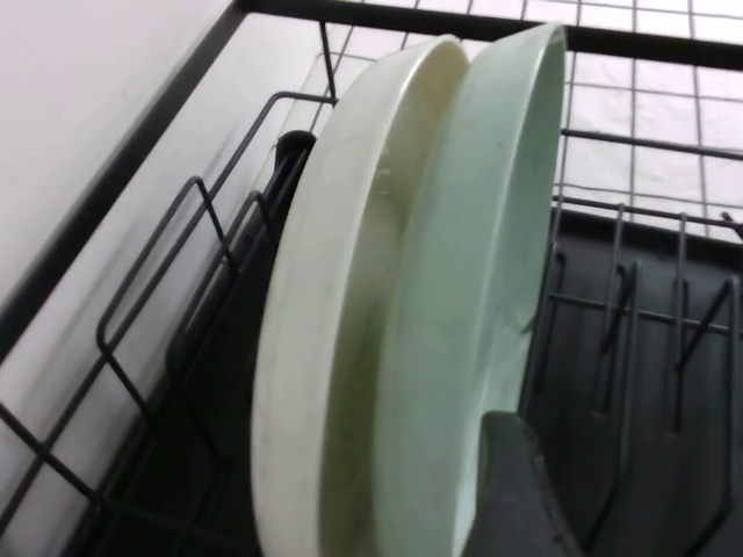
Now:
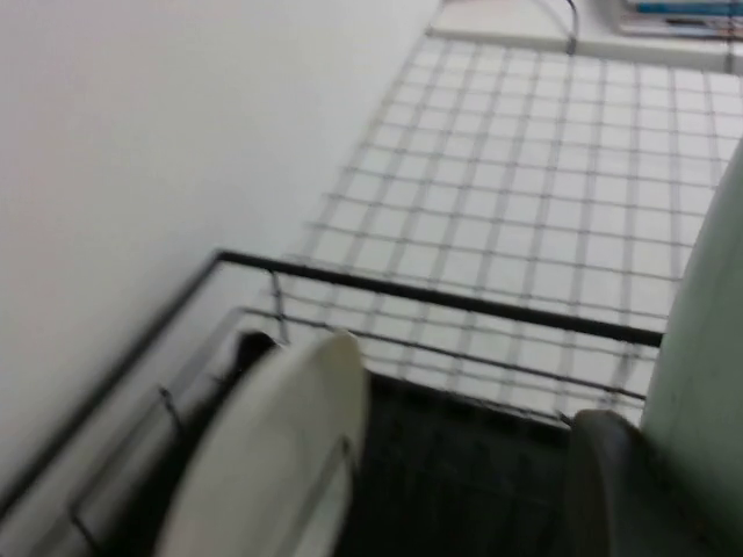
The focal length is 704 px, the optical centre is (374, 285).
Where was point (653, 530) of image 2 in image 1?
on the gripper
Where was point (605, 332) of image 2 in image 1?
out of view
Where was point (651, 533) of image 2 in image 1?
on the gripper
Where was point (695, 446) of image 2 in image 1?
on the gripper
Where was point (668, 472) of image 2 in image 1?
on the gripper
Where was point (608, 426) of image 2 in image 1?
on the gripper
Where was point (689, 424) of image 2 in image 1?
on the gripper
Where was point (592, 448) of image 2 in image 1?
on the gripper
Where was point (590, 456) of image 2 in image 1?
on the gripper
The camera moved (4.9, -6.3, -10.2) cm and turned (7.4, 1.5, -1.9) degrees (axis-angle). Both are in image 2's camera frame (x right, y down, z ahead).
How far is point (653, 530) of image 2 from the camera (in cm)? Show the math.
Same point in image 1: it moves with the camera, so can't triangulate
Depth by eye ≈ 7.7 cm
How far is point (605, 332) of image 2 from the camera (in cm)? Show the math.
Same point in image 1: out of view, so can't triangulate
Depth by eye ≈ 39.8 cm
